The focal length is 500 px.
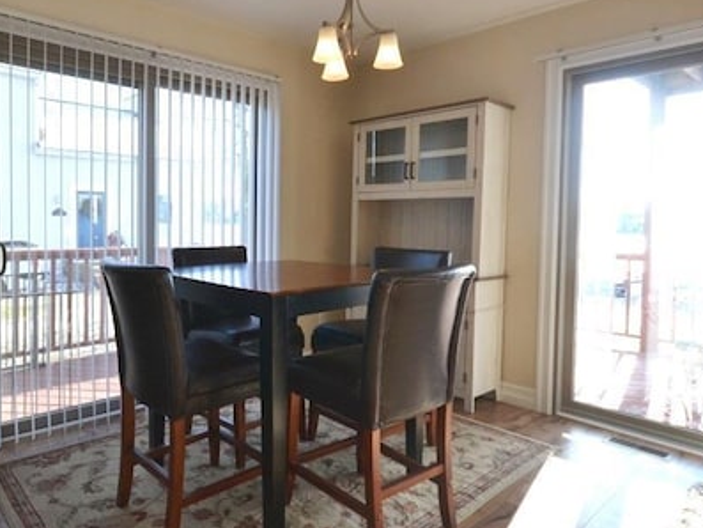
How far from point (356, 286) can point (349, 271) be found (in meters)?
0.41

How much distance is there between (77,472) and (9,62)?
1.99 metres

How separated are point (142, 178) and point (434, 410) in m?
2.03

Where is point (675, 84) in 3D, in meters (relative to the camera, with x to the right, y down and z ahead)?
(1.72, -0.99, 2.98)

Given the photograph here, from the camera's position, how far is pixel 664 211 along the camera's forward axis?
306cm

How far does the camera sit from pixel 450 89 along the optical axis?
3655 mm

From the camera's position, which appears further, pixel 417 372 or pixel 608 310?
pixel 608 310

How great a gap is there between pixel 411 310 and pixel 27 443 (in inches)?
83.1

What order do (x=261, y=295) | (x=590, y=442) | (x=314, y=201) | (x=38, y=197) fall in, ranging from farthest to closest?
(x=314, y=201) → (x=590, y=442) → (x=38, y=197) → (x=261, y=295)

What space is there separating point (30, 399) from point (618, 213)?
136 inches

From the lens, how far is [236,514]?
1.93 metres

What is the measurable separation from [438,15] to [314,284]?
2.27 meters

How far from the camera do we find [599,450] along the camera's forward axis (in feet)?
9.22

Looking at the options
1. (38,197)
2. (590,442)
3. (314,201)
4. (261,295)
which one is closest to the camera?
(261,295)

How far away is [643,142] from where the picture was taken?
312cm

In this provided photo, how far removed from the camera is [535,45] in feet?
10.7

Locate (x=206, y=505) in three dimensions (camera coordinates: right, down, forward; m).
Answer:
(-0.58, 0.95, 1.97)

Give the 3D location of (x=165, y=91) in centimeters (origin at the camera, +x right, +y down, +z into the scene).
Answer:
(-114, -105, 288)

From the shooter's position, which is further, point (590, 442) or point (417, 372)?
point (590, 442)

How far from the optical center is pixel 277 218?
11.8 feet

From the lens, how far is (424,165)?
137 inches

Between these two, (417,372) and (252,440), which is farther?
(252,440)

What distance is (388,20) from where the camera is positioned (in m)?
3.27
